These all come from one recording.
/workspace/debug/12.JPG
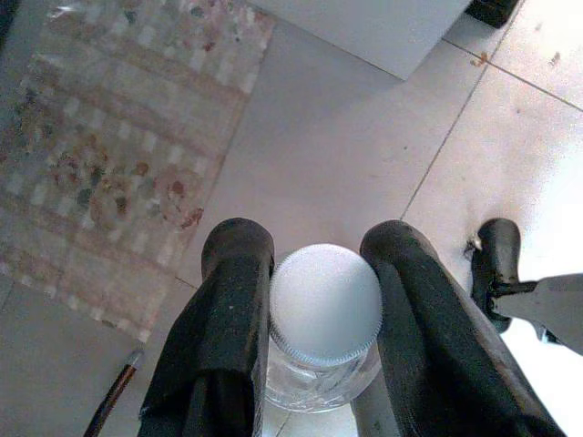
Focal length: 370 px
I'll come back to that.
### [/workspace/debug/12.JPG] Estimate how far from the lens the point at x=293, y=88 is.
The z-distance from the camera to the point at x=293, y=88 is 0.624 m.

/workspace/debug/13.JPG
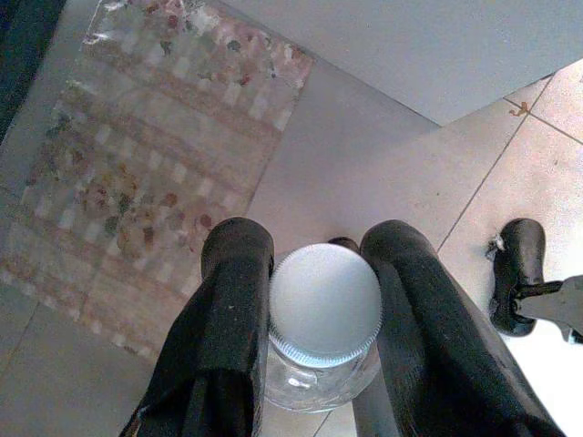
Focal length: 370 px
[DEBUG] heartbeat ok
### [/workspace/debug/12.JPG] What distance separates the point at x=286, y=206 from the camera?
Judging by eye, the point at x=286, y=206 is 0.649 m from the camera.

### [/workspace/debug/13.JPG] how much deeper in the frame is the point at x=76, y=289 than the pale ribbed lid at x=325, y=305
Depth-wise, the point at x=76, y=289 exceeds the pale ribbed lid at x=325, y=305 by 0.619 m.

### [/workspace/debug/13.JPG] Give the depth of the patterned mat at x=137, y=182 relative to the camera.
Judging by eye, the patterned mat at x=137, y=182 is 0.663 m from the camera.

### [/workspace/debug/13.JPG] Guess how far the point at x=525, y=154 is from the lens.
Judging by eye, the point at x=525, y=154 is 0.596 m from the camera.

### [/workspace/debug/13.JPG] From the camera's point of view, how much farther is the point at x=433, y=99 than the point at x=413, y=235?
Taking the point at x=413, y=235 as the reference, the point at x=433, y=99 is farther away by 0.412 m.

